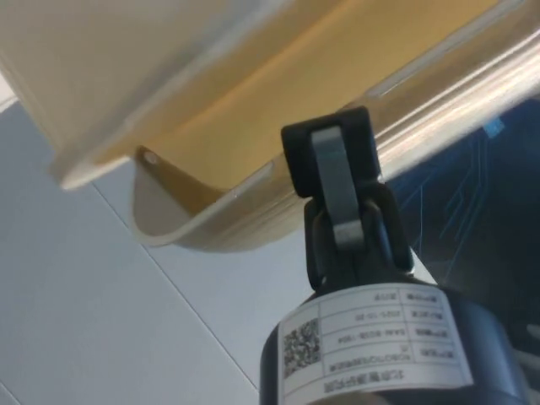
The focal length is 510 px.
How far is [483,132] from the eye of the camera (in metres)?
2.662

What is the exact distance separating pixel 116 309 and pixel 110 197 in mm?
259

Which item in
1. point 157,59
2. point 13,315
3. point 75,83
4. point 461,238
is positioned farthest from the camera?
point 461,238

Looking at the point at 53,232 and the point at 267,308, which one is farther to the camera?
the point at 267,308

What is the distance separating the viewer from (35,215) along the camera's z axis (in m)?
1.148

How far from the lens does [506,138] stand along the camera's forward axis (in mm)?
2699

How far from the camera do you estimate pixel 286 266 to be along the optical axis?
4.141 ft

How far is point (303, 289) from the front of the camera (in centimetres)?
127.0

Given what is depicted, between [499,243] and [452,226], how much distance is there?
29.8 cm

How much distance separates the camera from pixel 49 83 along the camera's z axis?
11.09 inches

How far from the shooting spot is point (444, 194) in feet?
8.555

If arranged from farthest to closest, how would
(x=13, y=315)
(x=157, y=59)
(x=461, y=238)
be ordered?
(x=461, y=238) > (x=13, y=315) > (x=157, y=59)

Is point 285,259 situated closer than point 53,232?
No

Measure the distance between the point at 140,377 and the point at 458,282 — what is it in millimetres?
1937

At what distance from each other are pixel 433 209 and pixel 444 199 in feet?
0.271

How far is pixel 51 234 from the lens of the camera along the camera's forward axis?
1.156 m

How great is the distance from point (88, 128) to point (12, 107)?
975 mm

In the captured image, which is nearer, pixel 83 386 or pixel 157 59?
pixel 157 59

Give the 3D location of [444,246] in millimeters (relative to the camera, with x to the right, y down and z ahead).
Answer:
(878, 179, 2626)

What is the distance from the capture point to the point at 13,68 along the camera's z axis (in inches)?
11.44

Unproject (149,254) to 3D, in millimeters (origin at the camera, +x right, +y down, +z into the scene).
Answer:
(-286, 100, 1203)

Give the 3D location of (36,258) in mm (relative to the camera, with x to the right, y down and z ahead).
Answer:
(-522, 104, 1150)

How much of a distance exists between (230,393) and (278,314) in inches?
8.64
